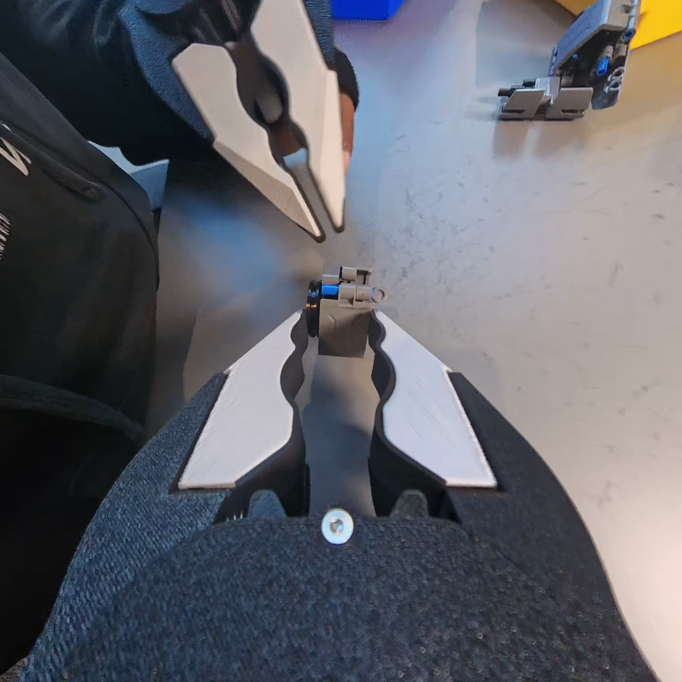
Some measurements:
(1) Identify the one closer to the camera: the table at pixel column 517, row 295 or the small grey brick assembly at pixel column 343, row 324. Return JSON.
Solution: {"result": "small grey brick assembly"}
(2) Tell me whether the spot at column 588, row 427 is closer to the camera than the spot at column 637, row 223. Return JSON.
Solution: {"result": true}
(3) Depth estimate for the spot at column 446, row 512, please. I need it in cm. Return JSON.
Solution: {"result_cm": 6.3}
